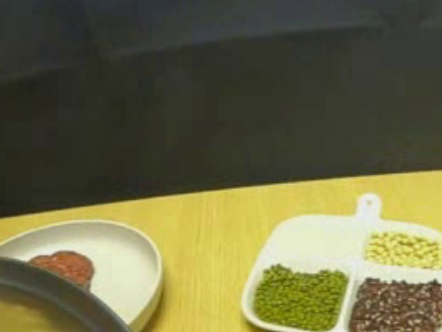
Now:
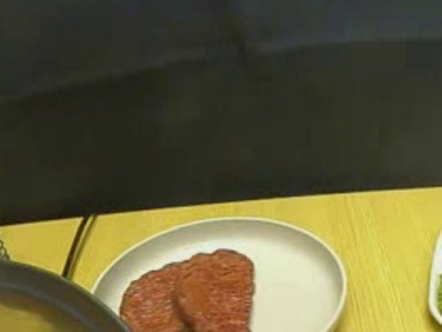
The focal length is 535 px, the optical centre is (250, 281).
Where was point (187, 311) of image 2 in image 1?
hidden
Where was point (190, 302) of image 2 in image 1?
hidden
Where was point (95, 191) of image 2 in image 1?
out of view
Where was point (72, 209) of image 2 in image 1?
out of view
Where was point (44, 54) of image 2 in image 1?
out of view
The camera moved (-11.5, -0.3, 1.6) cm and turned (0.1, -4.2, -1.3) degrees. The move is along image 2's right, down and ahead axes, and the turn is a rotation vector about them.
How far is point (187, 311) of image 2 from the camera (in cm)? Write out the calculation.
Same point in image 1: hidden, so can't triangulate
Depth ≈ 40.6 cm
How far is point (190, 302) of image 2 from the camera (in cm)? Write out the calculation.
Same point in image 1: hidden, so can't triangulate
Depth ≈ 41.3 cm
